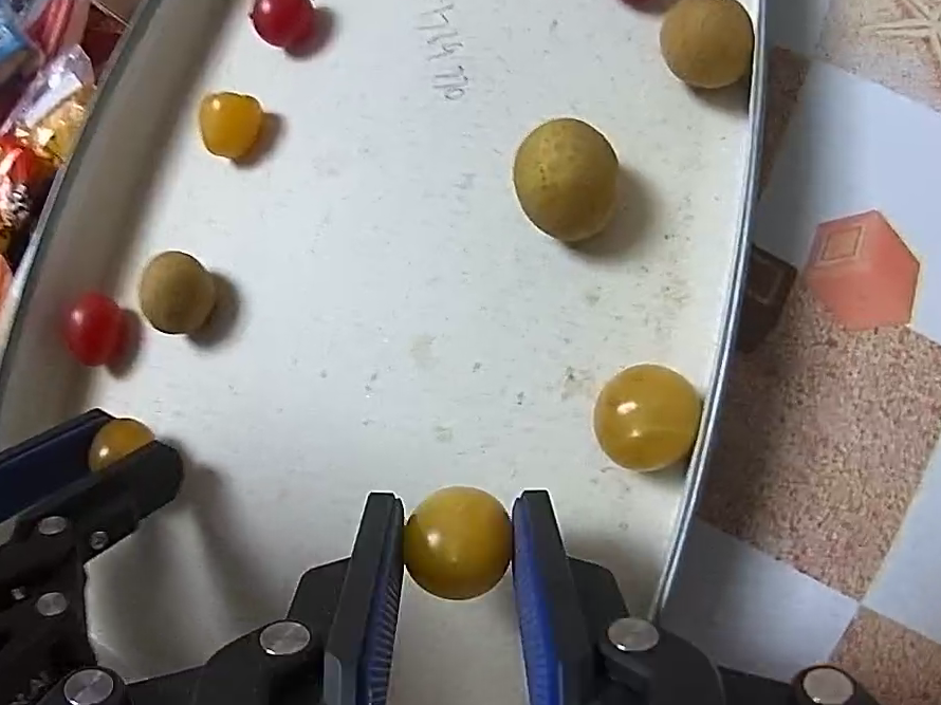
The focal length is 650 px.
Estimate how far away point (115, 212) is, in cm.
21.1
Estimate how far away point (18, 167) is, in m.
0.417
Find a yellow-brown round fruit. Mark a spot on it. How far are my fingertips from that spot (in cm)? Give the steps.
Where the fingertips would meet: at (459, 529), depth: about 12.9 cm
Yellow-brown round fruit: at (460, 527), depth: about 11.7 cm
Ahead = object depth - fingertip depth = 11.7 - 12.9 = -1.2 cm
Right of the fingertips: about 0.0 cm
Down from the fingertips: about -0.4 cm
Total distance = sqrt(ahead^2 + right^2 + down^2) = sqrt((-1.2)^2 + 0.0^2 + (-0.4)^2) = 1.3 cm
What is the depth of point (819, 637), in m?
0.122
